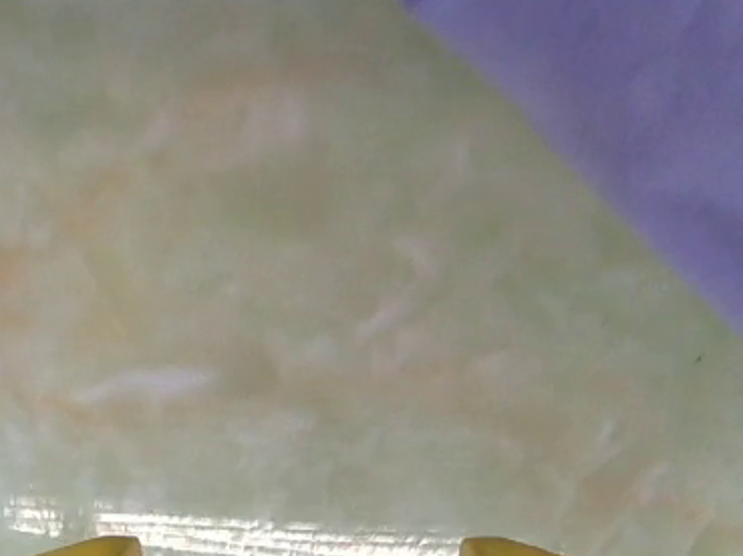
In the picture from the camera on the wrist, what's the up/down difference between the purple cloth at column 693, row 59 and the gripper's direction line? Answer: Up 3.0 cm.
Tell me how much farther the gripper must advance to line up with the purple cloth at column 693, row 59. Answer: About 11.0 cm.
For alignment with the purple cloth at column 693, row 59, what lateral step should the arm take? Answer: Right 8.7 cm.
